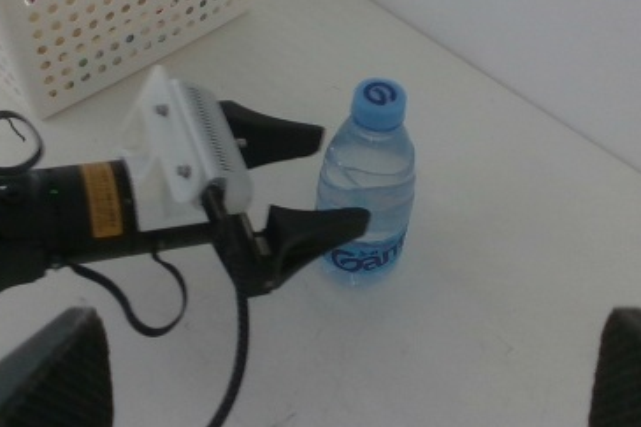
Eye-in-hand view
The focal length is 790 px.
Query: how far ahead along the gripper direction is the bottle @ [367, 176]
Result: Something like 0.346m.
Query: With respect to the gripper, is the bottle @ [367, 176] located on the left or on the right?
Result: Should be right.
